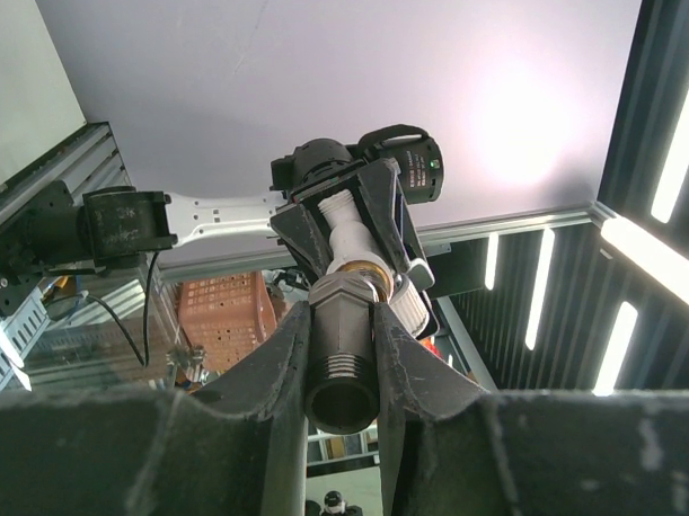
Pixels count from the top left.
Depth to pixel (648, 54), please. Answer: 213.4 cm, roughly.
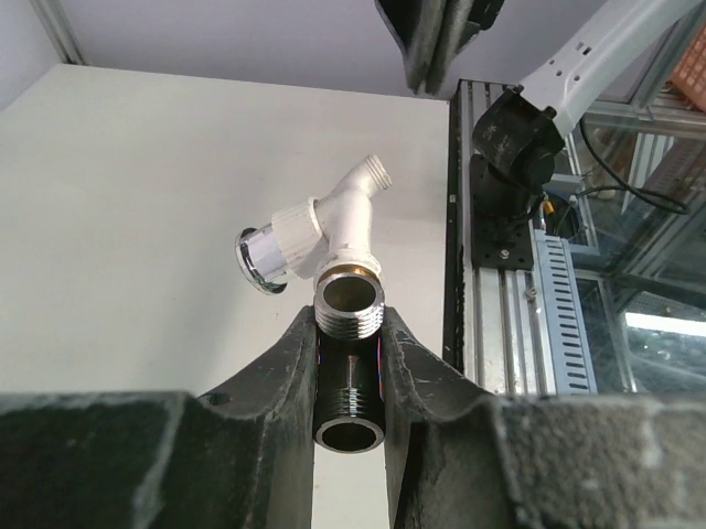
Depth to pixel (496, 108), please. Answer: 45.6 cm, roughly.
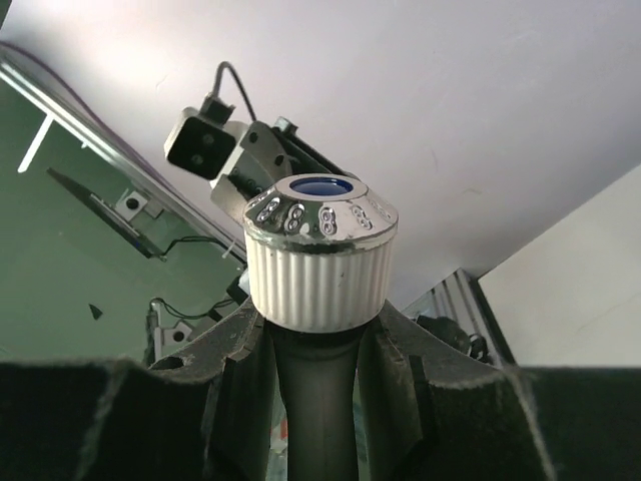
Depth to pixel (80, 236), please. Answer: 99.9 cm, roughly.
